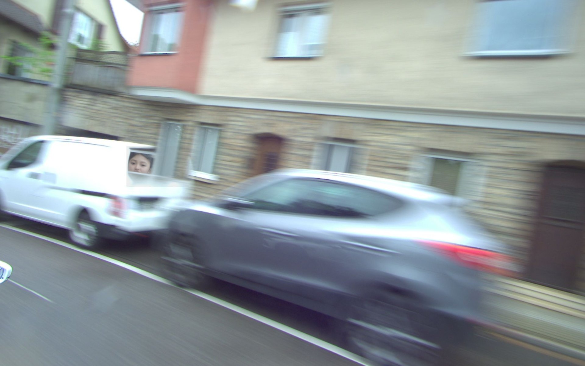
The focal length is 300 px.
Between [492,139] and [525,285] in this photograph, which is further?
[492,139]

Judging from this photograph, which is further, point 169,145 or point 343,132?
point 169,145

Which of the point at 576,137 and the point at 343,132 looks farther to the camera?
the point at 343,132

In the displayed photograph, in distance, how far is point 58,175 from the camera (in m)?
5.22

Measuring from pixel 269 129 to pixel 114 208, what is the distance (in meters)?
3.96

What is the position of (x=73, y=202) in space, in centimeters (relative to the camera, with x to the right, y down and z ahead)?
(-372, 19, 507)

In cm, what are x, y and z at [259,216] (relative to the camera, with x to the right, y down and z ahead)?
(-38, 27, 338)

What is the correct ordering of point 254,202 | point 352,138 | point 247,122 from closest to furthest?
point 254,202
point 352,138
point 247,122

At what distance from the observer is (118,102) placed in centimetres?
1008

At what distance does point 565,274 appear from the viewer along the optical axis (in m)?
5.08

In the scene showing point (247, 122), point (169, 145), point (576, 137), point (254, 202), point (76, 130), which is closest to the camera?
point (254, 202)

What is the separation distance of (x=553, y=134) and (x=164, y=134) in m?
9.62

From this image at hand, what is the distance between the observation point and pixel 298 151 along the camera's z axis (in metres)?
7.17

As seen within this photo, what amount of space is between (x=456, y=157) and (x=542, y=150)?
1.30 metres

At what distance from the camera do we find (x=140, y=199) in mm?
5012

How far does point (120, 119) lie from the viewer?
1003 centimetres

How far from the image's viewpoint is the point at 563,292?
16.3 feet

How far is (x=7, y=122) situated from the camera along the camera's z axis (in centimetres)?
1115

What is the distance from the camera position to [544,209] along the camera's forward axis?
5270 millimetres

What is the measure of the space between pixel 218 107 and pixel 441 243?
286 inches

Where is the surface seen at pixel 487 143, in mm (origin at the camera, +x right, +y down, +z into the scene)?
(3518, -827, 5472)

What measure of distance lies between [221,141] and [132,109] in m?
3.99

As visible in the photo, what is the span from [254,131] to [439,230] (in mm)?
5900
